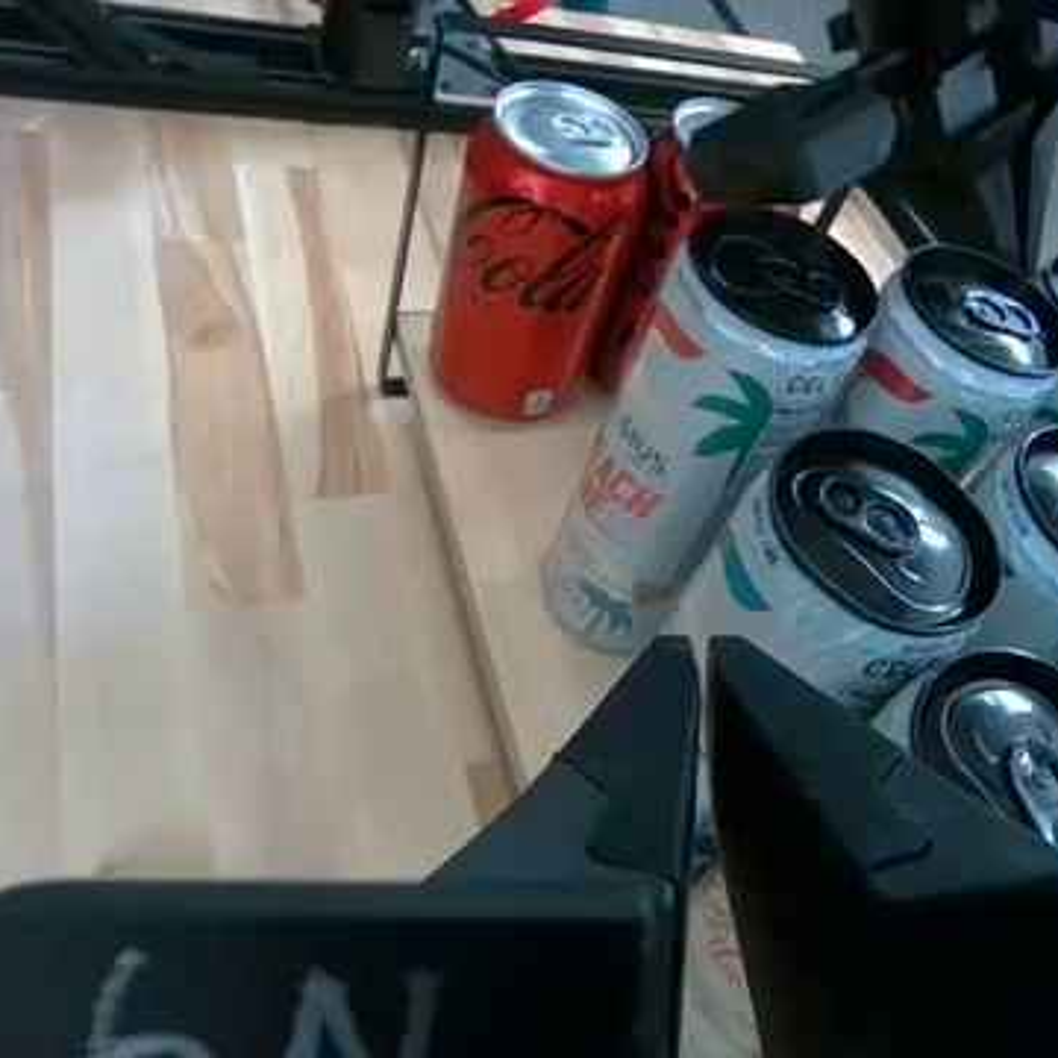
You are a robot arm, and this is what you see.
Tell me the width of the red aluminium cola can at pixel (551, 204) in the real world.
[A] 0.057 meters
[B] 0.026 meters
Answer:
A
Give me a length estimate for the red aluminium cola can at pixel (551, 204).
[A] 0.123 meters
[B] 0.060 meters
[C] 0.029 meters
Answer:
A
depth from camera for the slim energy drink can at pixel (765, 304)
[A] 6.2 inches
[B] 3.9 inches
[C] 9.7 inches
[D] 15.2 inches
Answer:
C
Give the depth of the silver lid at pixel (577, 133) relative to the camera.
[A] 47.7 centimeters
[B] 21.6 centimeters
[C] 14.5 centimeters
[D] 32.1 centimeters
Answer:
D
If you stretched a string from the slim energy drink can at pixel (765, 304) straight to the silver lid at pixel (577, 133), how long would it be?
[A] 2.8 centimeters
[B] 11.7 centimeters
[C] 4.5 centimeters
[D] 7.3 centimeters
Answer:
B
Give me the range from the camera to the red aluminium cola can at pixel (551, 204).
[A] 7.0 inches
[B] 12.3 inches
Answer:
B
